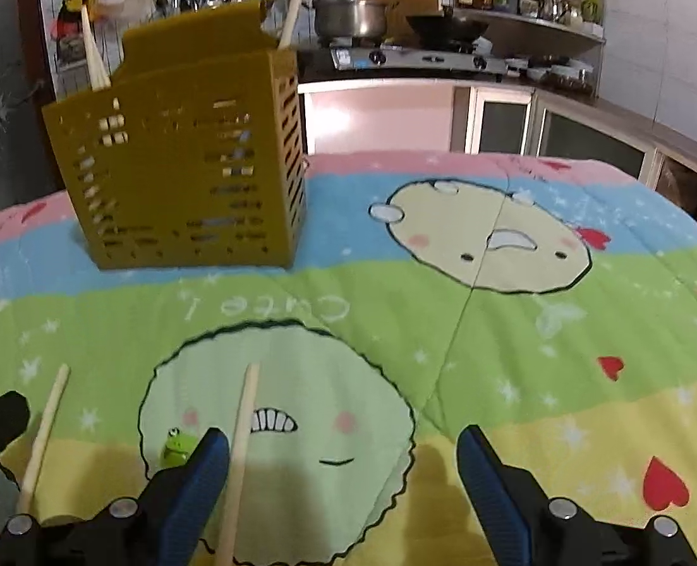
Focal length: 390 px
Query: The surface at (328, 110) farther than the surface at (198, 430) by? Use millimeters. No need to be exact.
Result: 933 millimeters
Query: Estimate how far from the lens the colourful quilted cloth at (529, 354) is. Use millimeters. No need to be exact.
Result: 164 millimeters
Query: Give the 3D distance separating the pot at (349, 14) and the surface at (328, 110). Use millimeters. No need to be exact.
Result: 368 millimeters
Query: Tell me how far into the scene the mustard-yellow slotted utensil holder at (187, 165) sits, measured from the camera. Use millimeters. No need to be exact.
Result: 199 millimeters
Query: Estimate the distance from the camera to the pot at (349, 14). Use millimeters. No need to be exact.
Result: 1045 millimeters
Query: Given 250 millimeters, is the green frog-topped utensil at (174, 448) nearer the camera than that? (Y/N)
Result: Y
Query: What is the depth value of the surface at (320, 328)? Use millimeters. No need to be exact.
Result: 186 millimeters
